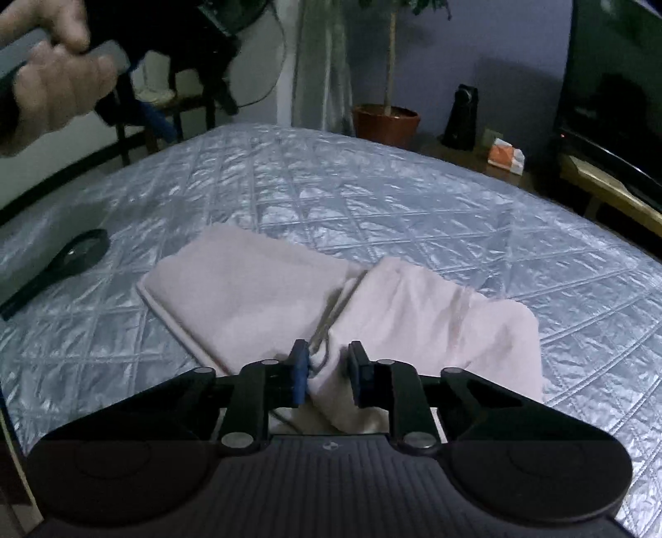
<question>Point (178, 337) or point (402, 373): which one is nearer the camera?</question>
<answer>point (402, 373)</answer>
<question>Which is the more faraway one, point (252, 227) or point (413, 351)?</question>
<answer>point (252, 227)</answer>
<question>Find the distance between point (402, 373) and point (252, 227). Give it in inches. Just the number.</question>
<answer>10.0</answer>
